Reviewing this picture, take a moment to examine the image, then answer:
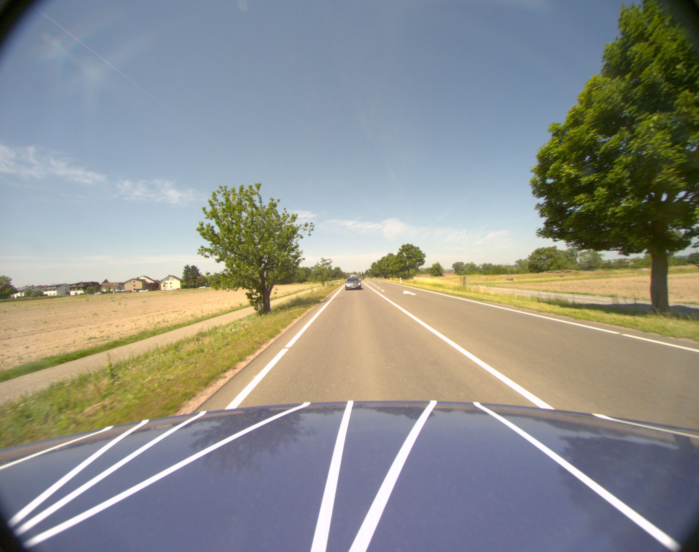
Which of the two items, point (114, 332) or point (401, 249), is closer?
point (114, 332)

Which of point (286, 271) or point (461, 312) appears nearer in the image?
point (461, 312)

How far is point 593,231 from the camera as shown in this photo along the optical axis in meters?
8.13

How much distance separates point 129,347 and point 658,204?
20426mm

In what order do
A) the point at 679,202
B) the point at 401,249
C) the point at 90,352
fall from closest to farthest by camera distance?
the point at 679,202, the point at 90,352, the point at 401,249

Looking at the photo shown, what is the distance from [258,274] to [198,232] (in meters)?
4.43

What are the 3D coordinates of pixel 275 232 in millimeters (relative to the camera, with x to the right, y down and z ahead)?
(-4555, -2799, 14866)

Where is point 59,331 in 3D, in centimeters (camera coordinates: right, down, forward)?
(-2035, 367, 1715)

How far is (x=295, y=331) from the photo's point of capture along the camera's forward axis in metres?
7.65

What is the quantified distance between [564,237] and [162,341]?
1874 cm

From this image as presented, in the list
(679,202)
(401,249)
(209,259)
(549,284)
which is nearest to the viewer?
(679,202)

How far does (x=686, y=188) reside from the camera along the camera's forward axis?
5.93 metres

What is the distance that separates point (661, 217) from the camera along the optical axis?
6.57 m

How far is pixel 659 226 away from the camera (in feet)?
24.9

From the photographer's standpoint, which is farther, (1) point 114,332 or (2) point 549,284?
(2) point 549,284

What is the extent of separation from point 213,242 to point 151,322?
12265 millimetres

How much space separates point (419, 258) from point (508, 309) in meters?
43.2

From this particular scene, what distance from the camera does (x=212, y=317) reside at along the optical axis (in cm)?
1934

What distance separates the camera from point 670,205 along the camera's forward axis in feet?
21.8

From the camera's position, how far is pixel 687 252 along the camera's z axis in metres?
6.74

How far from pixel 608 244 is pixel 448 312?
5290 mm

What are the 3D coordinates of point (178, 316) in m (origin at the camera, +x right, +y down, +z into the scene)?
(-15.45, 3.39, 21.94)

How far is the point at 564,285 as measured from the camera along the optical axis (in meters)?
28.8
